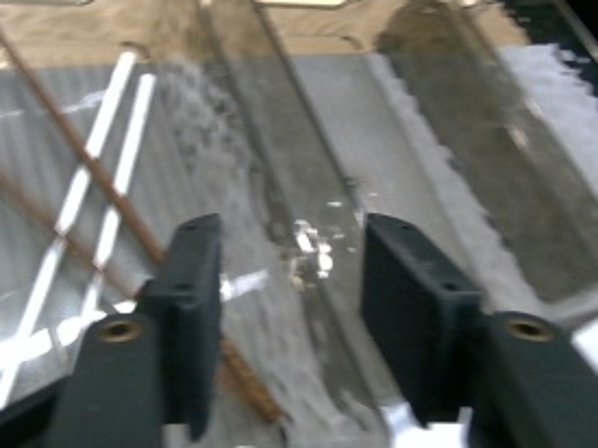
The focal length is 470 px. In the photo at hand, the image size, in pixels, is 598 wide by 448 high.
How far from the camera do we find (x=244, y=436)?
0.224m

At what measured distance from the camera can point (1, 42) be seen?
0.236 m

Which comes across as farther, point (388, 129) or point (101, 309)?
point (388, 129)

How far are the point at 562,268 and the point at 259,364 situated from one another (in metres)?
0.193

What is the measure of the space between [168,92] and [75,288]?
0.408 ft

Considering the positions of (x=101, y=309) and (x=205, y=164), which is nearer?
(x=101, y=309)

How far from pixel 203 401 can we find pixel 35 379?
0.496 ft

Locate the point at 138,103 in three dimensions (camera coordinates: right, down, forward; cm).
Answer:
(-9.3, -7.0, 26.4)

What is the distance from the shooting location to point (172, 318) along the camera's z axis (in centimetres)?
7.2

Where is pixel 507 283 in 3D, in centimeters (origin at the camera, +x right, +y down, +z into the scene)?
(13.9, 4.0, 33.1)

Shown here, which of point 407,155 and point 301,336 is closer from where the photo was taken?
point 301,336

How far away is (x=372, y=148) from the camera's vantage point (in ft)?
1.156

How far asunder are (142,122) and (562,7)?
39.3 cm

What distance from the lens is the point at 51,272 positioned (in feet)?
0.676

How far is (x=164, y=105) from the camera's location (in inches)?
10.83

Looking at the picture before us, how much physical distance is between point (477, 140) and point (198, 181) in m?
0.192

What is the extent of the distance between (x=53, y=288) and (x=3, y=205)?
47 millimetres

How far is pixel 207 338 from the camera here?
7.9cm

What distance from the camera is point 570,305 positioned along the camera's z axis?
0.298m

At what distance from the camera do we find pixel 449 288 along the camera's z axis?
0.077 meters

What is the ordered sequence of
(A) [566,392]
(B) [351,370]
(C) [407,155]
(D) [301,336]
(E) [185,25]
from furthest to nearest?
(C) [407,155] > (E) [185,25] > (D) [301,336] > (B) [351,370] > (A) [566,392]

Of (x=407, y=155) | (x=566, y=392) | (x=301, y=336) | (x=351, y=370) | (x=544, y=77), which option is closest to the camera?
(x=566, y=392)

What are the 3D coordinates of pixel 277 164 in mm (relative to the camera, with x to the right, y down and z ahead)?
(-12, -33, 257)
